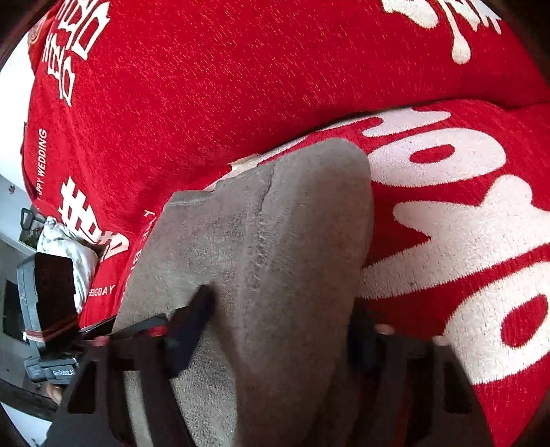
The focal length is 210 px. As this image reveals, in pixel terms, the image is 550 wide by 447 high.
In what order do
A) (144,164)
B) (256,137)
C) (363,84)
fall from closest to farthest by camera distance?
(363,84) < (256,137) < (144,164)

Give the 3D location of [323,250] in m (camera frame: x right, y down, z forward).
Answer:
(0.026, 0.007, 0.100)

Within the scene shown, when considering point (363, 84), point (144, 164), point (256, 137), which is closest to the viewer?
point (363, 84)

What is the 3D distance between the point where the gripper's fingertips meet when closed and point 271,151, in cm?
18.2

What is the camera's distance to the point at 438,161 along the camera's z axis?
0.377 feet

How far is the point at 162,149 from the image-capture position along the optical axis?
0.696 ft

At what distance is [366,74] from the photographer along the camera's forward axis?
0.412 ft

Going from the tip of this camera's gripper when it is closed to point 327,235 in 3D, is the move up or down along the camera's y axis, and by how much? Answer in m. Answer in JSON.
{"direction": "up", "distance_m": 0.036}

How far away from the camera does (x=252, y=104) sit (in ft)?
0.543

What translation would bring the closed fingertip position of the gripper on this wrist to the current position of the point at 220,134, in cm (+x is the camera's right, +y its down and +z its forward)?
(-5.1, -13.9, 6.6)

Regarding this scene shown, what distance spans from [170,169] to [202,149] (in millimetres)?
65

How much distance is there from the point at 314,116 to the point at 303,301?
0.565 feet

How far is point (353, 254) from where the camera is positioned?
0.323 feet

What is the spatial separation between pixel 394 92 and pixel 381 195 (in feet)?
0.359

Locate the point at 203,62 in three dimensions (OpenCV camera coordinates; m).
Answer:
(-0.059, -0.154, 0.134)

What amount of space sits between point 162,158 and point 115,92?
0.118 metres

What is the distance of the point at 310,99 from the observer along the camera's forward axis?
0.157m

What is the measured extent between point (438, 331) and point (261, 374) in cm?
9.0

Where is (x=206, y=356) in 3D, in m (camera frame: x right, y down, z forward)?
(-0.036, 0.069, 0.101)

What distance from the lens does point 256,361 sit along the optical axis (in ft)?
0.283

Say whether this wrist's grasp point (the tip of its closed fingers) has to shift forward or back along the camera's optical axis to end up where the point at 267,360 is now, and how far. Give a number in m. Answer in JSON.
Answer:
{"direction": "back", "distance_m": 0.045}

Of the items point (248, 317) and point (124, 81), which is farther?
point (124, 81)

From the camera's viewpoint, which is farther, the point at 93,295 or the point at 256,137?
the point at 93,295

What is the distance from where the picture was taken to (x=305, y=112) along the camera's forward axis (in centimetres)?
17.3

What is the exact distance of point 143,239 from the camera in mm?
367

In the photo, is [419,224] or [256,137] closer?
[419,224]

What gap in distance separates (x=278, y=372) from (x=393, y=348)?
0.050m
